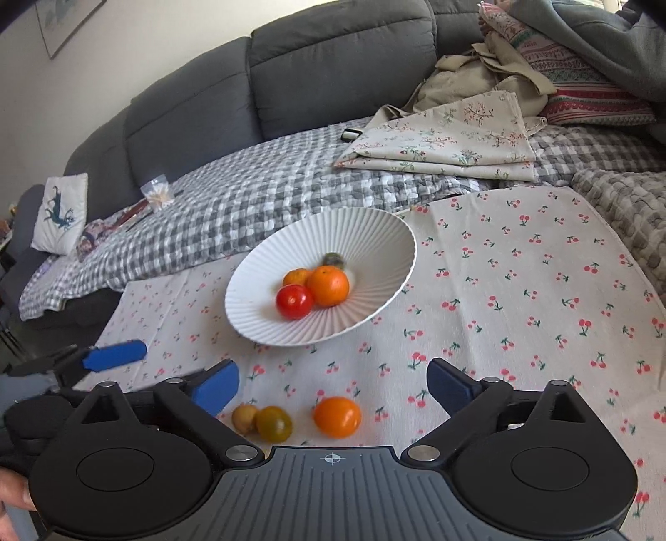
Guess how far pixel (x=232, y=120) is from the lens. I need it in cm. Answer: 84.7 centimeters.
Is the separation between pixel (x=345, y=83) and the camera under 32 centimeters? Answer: No.
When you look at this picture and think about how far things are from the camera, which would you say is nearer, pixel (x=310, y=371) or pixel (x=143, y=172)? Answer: Pixel (x=310, y=371).
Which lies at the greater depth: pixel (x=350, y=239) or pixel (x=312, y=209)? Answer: Pixel (x=312, y=209).
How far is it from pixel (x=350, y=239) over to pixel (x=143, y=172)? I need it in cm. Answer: 103.2 centimeters.
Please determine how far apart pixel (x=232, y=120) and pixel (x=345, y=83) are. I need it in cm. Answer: 38.0 centimeters.
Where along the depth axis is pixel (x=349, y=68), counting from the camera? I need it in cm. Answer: 69.6 centimeters.
